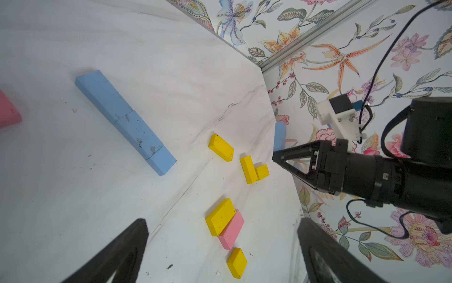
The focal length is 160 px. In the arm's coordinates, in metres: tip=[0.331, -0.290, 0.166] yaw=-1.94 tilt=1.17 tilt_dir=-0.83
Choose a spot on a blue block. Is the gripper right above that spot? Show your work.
Blue block: pixel (280, 135)
Spot straight below the gripper: (130, 229)
Error right in the image ≈ 0.188 m
Error up in the image ≈ 0.147 m
Image right, in the arm's axes = (cos(yaw), sin(yaw)) = (cos(-1.94), sin(-1.94)) = (-0.361, -0.933)
Image up, in the arm's axes = (-sin(yaw), cos(yaw)) = (0.933, -0.361)
Move = error right × image right + error up × image up = 0.188 × (-0.361, -0.933) + 0.147 × (0.933, -0.361) = (0.069, -0.228) m
Goal = tip + move = (0.331, -0.290) + (0.069, -0.228) = (0.400, -0.518) m
Length of the move = √(0.069² + (-0.228)²) = 0.238 m
Lined up (within 0.02 m)? 0.238 ≥ 0.02, so no
